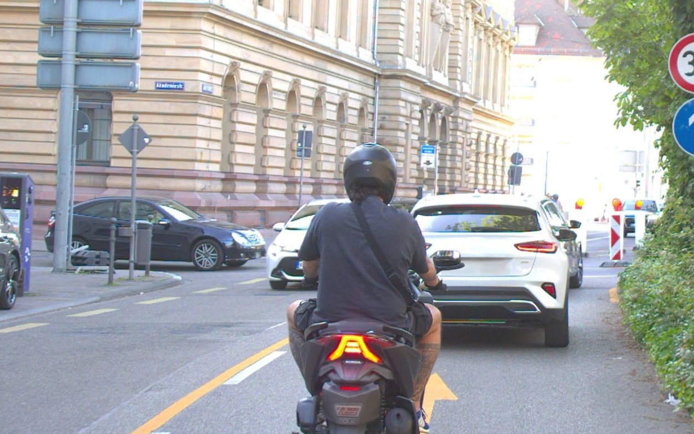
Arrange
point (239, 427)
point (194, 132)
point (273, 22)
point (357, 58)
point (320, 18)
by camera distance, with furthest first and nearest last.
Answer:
point (357, 58) → point (320, 18) → point (273, 22) → point (194, 132) → point (239, 427)

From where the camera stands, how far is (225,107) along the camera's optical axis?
4672 centimetres

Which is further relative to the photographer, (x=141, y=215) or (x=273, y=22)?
(x=273, y=22)

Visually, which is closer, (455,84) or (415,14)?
(415,14)

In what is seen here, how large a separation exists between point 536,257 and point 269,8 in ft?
112

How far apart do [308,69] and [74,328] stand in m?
33.9

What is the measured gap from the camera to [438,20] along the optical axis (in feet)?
244

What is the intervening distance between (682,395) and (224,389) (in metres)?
3.43

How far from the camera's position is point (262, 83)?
1975 inches

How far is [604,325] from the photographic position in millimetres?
21473

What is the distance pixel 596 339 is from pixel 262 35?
1234 inches

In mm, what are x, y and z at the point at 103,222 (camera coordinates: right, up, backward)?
(-4744, -93, -37461)

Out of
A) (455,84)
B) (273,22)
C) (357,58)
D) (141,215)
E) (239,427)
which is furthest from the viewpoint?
(455,84)

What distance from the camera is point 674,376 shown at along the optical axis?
1525 centimetres

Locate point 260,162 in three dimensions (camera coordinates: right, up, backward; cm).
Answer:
(-227, 143, -5040)

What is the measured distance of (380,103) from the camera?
215 feet

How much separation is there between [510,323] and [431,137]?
5306 cm

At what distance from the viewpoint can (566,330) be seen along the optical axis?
714 inches

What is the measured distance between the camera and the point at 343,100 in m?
59.9

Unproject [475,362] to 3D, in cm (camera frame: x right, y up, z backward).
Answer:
(113, -127, -1674)

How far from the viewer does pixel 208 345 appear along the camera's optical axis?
738 inches

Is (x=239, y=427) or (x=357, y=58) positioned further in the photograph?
(x=357, y=58)

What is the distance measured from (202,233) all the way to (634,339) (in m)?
18.4
